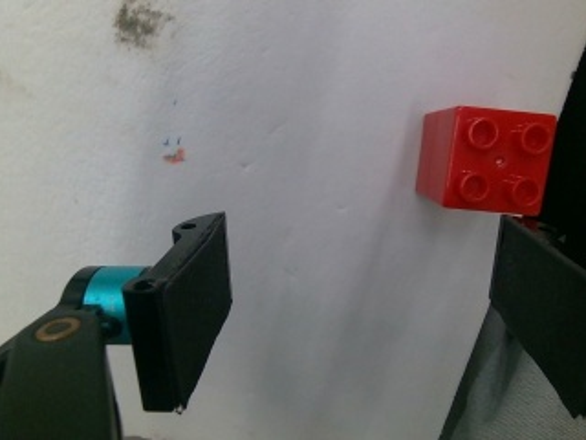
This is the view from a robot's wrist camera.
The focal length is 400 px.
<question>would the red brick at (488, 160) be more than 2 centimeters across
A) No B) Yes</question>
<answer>B) Yes</answer>
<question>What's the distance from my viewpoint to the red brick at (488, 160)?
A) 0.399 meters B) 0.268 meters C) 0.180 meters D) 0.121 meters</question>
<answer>D) 0.121 meters</answer>
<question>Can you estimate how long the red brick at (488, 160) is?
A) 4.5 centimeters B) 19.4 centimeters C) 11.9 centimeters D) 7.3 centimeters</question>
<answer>A) 4.5 centimeters</answer>
